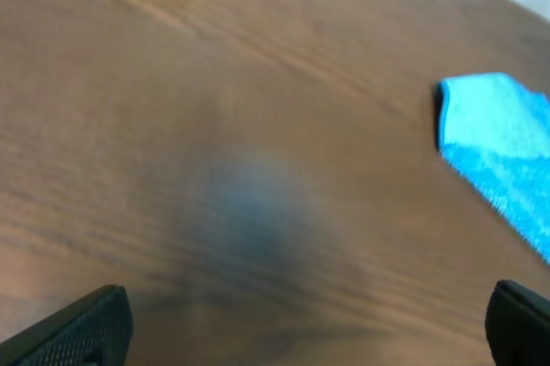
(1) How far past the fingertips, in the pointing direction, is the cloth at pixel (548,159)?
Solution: about 0.284 m
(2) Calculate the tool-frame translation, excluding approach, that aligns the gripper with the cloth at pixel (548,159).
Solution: 0.249 m right / 0.095 m down
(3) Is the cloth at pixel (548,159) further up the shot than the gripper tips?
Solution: yes
